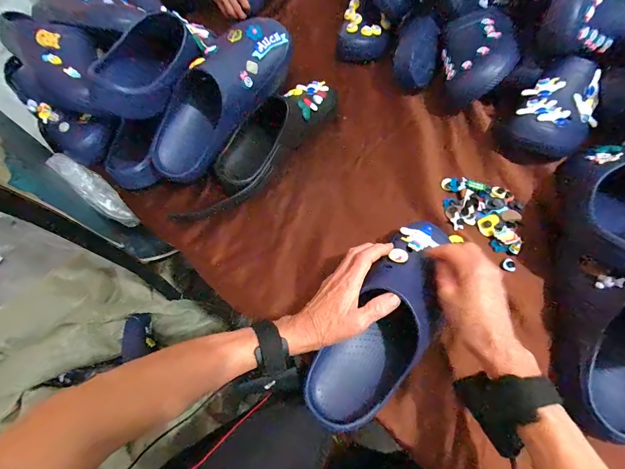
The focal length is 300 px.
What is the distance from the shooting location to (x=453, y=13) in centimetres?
59.2

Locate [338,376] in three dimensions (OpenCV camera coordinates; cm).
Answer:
(3.1, 17.1, 36.5)

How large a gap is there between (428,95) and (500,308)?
0.470 metres

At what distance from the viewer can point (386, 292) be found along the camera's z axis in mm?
343

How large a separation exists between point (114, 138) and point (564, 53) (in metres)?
0.752

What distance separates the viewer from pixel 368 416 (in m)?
0.334

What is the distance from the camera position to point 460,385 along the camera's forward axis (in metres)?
0.371

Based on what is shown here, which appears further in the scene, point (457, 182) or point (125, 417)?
point (457, 182)

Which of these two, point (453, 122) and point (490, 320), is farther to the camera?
point (453, 122)

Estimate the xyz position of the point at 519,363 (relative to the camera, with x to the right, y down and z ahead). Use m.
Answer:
(0.183, 0.114, 0.269)

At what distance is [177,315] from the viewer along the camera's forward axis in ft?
2.922

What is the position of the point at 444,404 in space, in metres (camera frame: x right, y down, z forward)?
(0.160, 0.206, 0.367)

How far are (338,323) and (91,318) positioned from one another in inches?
34.28

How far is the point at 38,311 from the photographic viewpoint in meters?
0.917

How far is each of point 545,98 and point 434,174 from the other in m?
0.211

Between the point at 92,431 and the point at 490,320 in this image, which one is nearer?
the point at 92,431

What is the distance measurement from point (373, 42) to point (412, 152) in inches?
11.32

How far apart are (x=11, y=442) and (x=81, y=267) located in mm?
913

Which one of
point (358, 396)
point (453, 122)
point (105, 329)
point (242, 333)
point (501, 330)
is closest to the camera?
point (501, 330)

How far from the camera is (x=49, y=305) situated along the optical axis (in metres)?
0.925

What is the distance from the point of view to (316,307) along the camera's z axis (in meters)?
0.353

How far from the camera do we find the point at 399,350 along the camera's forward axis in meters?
0.381

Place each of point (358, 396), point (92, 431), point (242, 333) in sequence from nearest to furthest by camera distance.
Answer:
point (92, 431) < point (242, 333) < point (358, 396)
